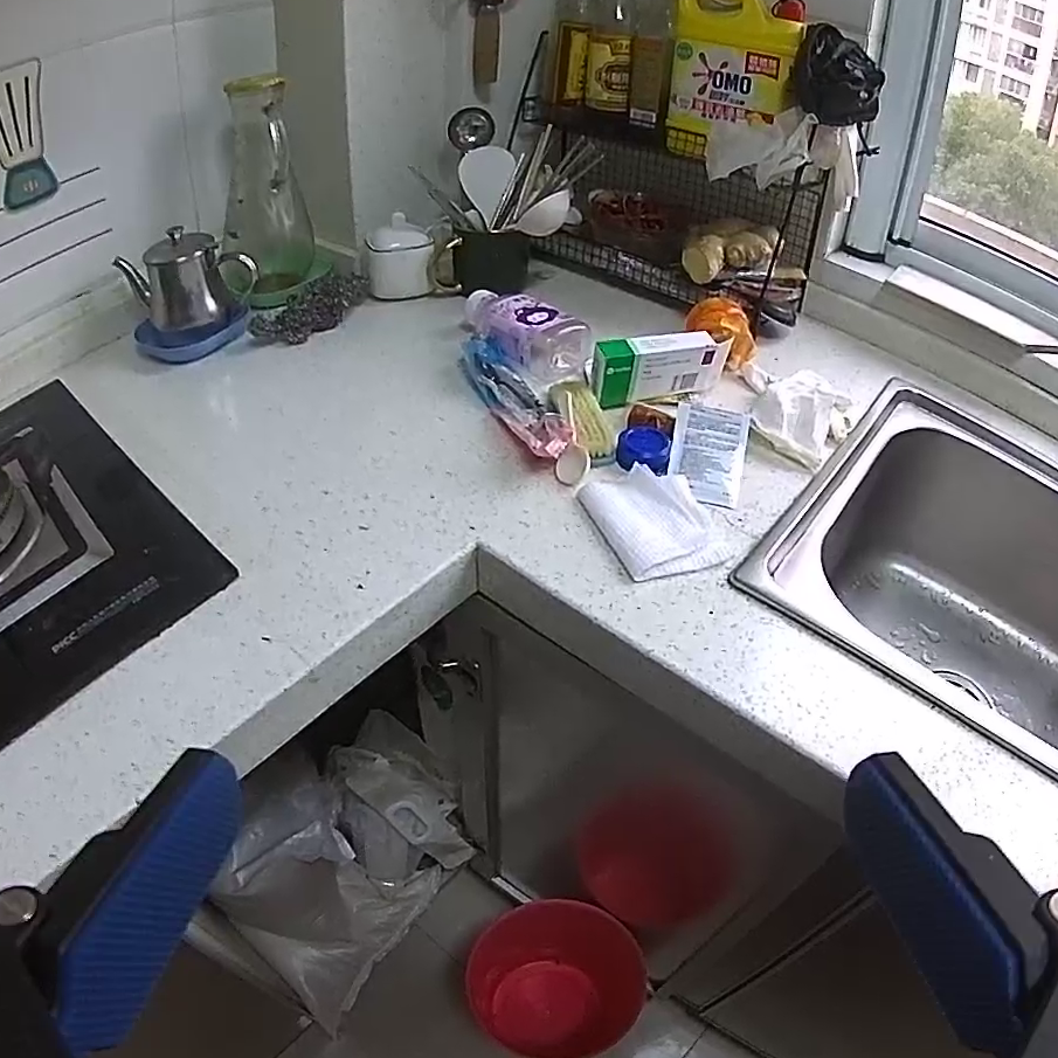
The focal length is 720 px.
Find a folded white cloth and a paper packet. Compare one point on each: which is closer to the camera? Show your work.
Folded white cloth: pixel (655, 531), depth ≈ 49.0 cm
Paper packet: pixel (713, 455), depth ≈ 54.8 cm
Depths: 49.0 < 54.8
Closer to the camera: folded white cloth
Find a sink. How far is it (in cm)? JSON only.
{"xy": [982, 566], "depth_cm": 68.0}
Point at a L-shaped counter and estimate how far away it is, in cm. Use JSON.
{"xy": [339, 507], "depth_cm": 50.4}
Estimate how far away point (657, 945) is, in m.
0.748
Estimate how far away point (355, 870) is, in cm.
86.8
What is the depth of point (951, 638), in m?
0.682
